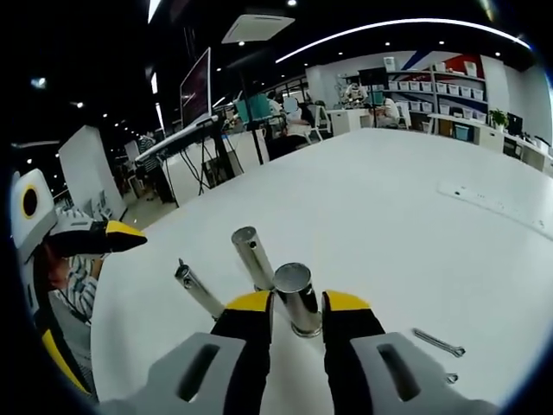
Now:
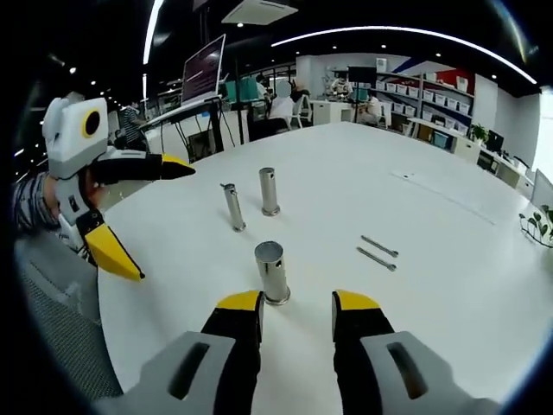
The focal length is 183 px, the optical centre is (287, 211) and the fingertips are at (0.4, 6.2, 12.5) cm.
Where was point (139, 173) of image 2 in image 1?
[88, 246]
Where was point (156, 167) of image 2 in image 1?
[103, 239]
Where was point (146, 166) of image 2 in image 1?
[93, 238]
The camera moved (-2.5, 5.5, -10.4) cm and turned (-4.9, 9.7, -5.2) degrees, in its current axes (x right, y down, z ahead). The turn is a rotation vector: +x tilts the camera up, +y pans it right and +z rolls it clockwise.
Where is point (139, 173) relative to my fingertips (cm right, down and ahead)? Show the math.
In image 1: (88, 246)
Lens distortion: too large to triangulate
Depth by eye ≈ 15.7 cm
Right of the camera ≈ -17.2 cm
Down from the camera ≈ -4.4 cm
Offset = (right, down, depth) - fingertips = (-17.2, -4.4, 15.7) - (0.4, 6.2, 12.5) = (-17.6, -10.6, 3.2) cm
Is that point where the fingertips would close? no
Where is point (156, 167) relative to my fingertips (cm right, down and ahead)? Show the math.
In image 1: (103, 239)
Lens distortion: too large to triangulate
Depth by eye ≈ 16.9 cm
Right of the camera ≈ -15.3 cm
Down from the camera ≈ -5.1 cm
Offset = (right, down, depth) - fingertips = (-15.3, -5.1, 16.9) - (0.4, 6.2, 12.5) = (-15.7, -11.3, 4.4) cm
Is that point where the fingertips would close? no
